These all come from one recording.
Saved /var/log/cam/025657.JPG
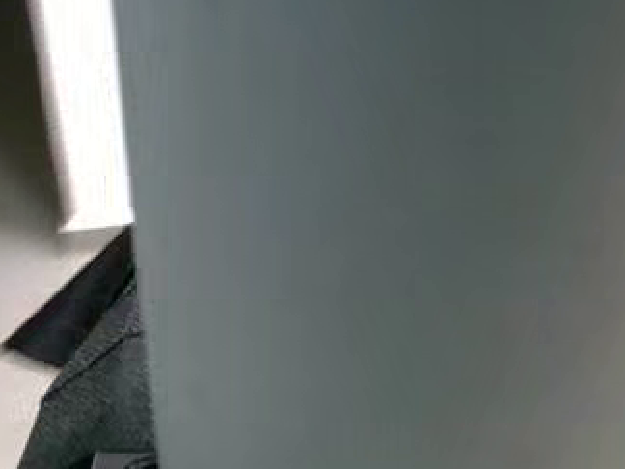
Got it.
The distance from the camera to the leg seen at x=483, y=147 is 44 millimetres.
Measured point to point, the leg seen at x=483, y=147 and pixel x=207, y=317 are 23 millimetres apart.
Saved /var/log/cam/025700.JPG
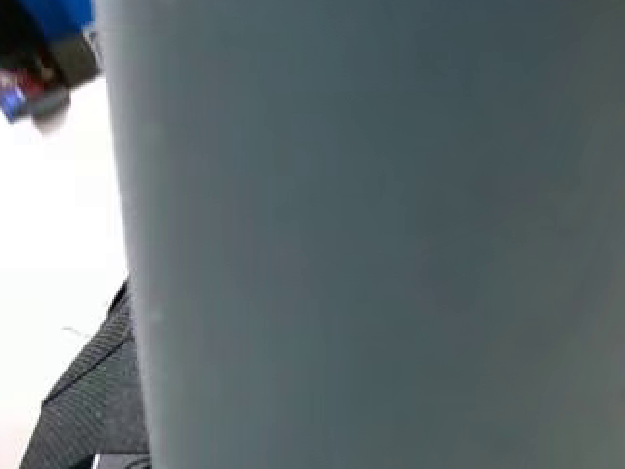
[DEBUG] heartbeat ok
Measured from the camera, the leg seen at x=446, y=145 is 41 millimetres away.
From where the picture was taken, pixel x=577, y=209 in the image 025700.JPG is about 42 millimetres away.
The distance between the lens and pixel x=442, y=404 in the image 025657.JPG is 52 millimetres.
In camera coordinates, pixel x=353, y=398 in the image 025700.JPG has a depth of 51 millimetres.
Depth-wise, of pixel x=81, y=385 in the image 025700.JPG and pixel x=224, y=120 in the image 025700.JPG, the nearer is pixel x=224, y=120 in the image 025700.JPG.
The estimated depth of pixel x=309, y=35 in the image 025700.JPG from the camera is 40 millimetres.
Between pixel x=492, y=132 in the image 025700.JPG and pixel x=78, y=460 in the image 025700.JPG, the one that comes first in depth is pixel x=492, y=132 in the image 025700.JPG.
